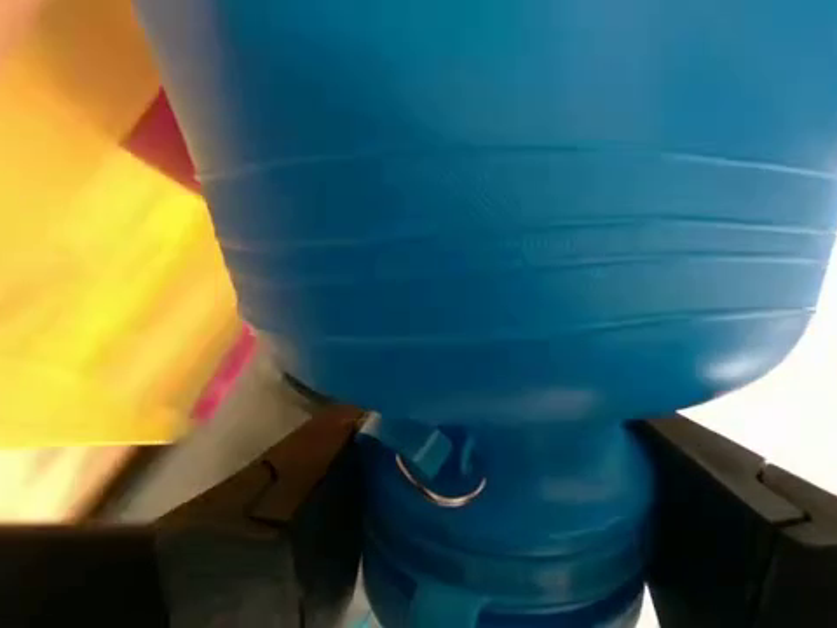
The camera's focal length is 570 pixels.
**Question:** camera to the blue bottle distance pls
**Answer:** Roughly 5.9 centimetres

**Question:** Operator here: in the gripper camera, should I jog up or down to aim at the blue bottle?
**Answer:** Up

